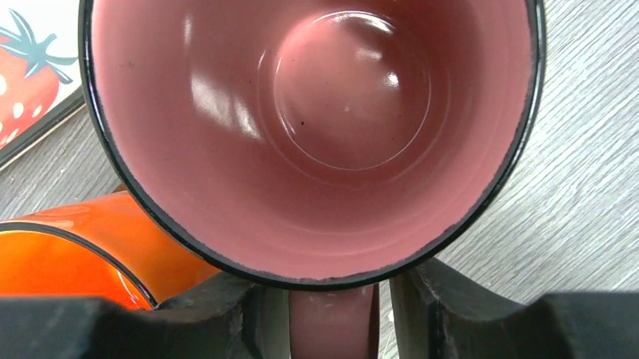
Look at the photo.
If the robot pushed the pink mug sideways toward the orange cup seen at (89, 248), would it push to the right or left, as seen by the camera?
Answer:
left
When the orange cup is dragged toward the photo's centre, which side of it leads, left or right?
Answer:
right
